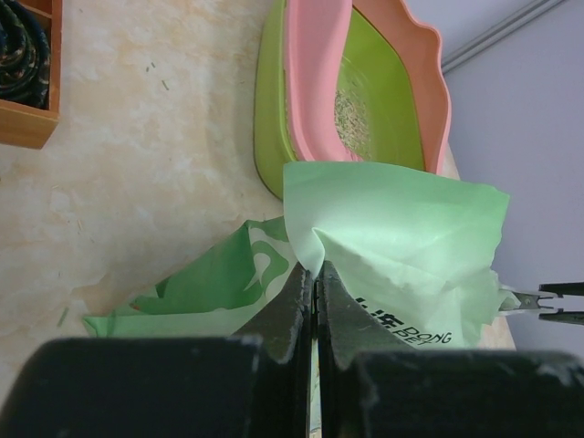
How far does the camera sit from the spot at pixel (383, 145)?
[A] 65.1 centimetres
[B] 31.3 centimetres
A
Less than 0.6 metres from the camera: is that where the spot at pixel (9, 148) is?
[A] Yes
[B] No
A
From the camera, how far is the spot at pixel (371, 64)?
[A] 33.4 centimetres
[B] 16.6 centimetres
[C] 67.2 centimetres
C
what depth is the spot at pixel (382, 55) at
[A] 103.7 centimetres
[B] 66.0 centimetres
B
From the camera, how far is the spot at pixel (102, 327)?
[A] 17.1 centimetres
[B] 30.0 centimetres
B
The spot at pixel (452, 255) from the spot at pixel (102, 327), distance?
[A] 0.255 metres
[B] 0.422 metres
A
